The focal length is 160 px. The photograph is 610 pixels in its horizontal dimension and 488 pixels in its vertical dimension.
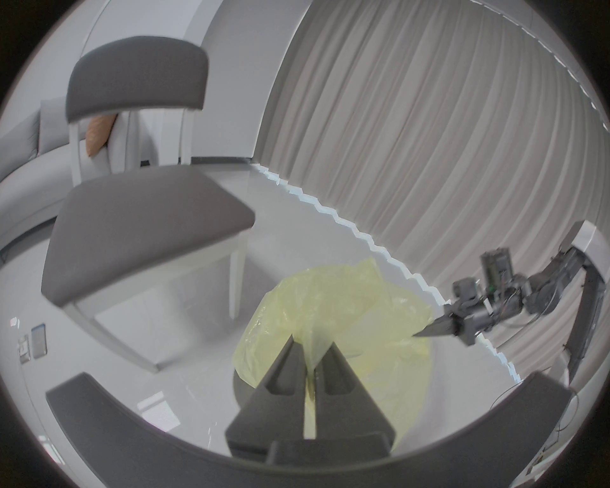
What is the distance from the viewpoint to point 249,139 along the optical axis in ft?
5.749

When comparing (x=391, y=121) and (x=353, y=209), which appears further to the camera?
(x=353, y=209)

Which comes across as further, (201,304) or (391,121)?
(391,121)

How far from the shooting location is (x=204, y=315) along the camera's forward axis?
20.05 inches

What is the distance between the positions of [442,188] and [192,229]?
4.547ft

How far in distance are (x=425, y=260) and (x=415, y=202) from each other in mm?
460

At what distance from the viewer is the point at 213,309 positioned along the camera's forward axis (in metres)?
0.543

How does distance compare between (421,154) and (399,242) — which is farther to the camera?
(399,242)

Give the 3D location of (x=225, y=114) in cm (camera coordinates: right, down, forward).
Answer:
(-84.0, -135.4, 132.2)

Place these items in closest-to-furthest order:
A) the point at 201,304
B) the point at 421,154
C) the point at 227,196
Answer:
the point at 227,196 < the point at 201,304 < the point at 421,154

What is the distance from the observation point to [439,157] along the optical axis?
873 millimetres

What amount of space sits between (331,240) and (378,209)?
1.596ft

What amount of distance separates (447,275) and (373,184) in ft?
3.206

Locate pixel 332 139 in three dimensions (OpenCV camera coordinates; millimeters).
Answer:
(236, -957, 1323)

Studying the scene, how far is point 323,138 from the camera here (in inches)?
53.62

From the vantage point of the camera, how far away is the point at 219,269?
26.94 inches

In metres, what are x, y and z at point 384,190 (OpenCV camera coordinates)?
(0.615, -0.430, 1.186)

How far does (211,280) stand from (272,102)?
6.592ft

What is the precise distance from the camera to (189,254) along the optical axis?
0.787ft

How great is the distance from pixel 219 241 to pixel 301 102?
179.7 centimetres

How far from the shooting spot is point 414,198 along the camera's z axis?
1.073m

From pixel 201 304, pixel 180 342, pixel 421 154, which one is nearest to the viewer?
pixel 180 342

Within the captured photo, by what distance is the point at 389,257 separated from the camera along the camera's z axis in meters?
1.314
